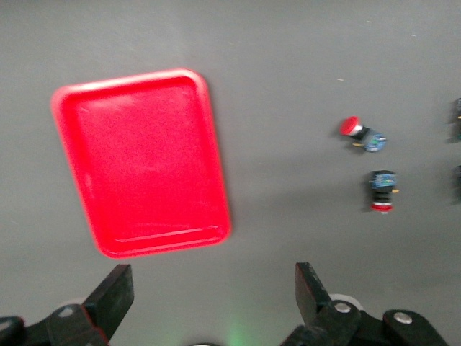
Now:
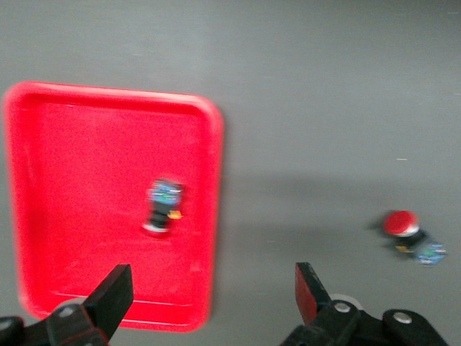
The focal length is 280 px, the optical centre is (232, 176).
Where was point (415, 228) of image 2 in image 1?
[360, 126]
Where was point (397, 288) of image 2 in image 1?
[362, 176]
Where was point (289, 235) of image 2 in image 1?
[274, 155]
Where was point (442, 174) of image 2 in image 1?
[372, 83]
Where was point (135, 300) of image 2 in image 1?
[175, 232]
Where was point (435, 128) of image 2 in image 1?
[358, 51]
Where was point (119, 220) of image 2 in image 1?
[150, 175]
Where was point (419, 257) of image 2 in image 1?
[369, 147]
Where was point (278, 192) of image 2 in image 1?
[258, 125]
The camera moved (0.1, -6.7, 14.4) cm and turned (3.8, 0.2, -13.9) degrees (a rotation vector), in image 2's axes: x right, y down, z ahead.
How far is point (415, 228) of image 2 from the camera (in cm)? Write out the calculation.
Match in image 1: (360, 126)
Lens distortion: small
Without the rotation = (360, 126) rotated by (-3.8, -0.2, 13.9) degrees = (364, 177)
Shift in x = 364 - 415 = -51 px
Pixels from centre = 364 - 232 = 132 px
Depth = (focal length × move right - pixels from centre × move ahead) / shift = (280 × 0.1 - 132 × 14.4) / (-51) = (28 - 1900.8) / (-51) = -1872.8 / (-51) = 36.7 cm
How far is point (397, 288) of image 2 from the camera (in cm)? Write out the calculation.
Match in image 1: (362, 176)
Lens distortion: small
Without the rotation = (362, 176) rotated by (-3.8, -0.2, 13.9) degrees = (356, 226)
Shift in y = 226 - 288 = -62 px
Pixels from centre = 226 - 176 = 50 px
Depth = (focal length × move down - pixels from centre × move ahead) / shift = (280 × (-6.7) - 50 × 14.4) / (-62) = (-1876 - 720) / (-62) = -2596 / (-62) = 41.9 cm
